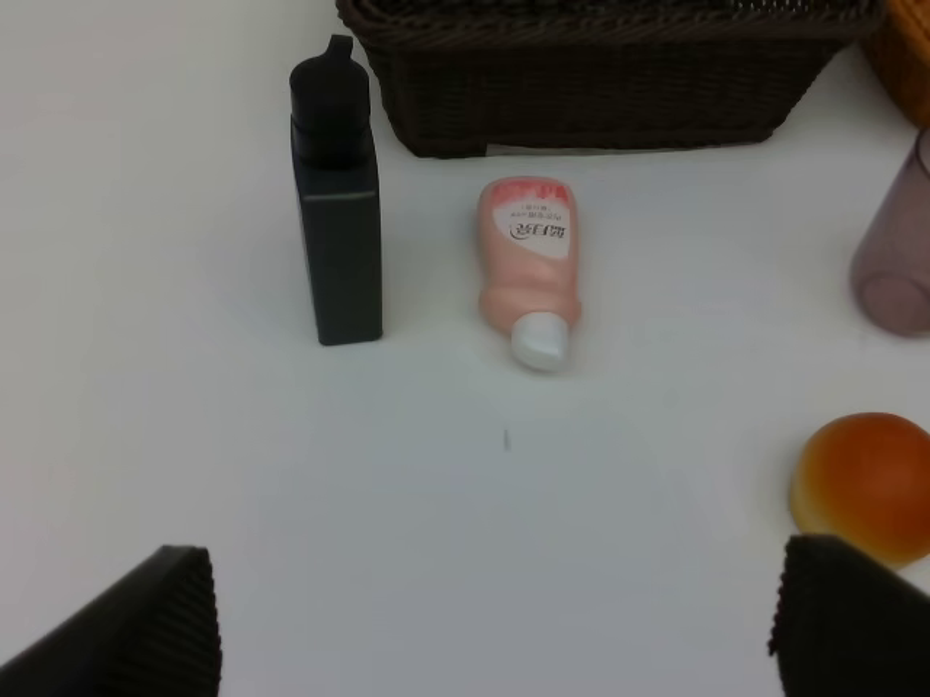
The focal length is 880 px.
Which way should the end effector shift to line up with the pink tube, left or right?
Right
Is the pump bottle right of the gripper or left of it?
Left
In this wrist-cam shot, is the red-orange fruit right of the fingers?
Yes
